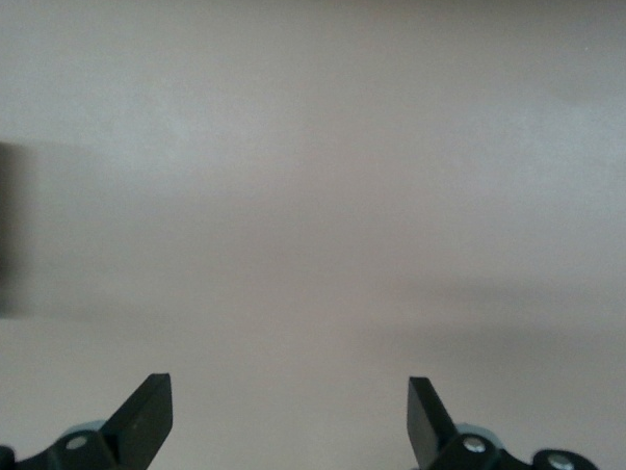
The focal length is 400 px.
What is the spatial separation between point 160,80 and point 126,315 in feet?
1.10

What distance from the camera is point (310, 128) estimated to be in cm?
54.8

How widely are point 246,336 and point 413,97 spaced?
1.336ft

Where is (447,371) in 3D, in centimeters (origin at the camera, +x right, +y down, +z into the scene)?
(19.7, 20.0, 57.9)

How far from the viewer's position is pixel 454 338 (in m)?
0.57

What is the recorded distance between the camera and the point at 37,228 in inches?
22.75

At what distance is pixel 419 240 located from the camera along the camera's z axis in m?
0.56

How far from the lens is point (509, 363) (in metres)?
0.57

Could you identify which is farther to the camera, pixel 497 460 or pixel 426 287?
pixel 426 287

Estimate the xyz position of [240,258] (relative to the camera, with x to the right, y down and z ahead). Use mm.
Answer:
(-102, 33, 572)

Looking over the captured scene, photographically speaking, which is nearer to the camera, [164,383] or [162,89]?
[164,383]

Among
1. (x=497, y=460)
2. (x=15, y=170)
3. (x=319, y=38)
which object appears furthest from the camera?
(x=15, y=170)

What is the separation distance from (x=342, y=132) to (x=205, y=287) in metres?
0.29

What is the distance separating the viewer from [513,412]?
22.92 inches

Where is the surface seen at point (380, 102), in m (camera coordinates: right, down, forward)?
(0.090, -0.178, 0.540)

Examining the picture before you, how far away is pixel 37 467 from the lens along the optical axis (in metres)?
0.10

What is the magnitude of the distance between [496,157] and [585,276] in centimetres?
21.3

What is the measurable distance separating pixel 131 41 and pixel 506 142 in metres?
0.53

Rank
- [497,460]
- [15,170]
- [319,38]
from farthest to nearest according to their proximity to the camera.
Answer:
[15,170] → [319,38] → [497,460]

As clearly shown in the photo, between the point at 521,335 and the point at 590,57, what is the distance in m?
0.39

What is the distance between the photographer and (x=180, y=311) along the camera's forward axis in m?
0.58

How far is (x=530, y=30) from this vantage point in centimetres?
52.3
